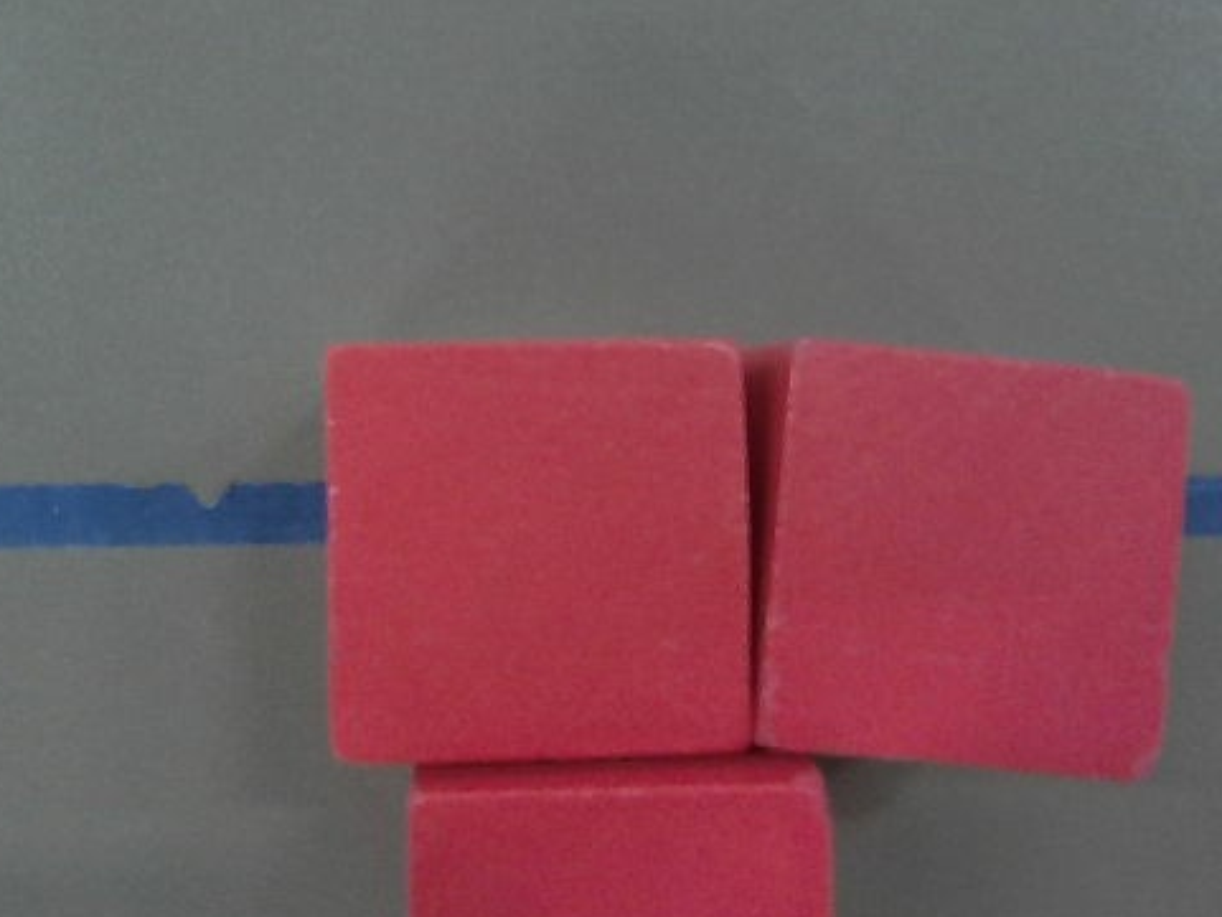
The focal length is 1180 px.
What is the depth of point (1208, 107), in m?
0.199
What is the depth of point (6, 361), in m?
0.188
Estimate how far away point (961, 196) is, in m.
0.196
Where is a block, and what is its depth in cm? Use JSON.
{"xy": [539, 527], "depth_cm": 14.2}
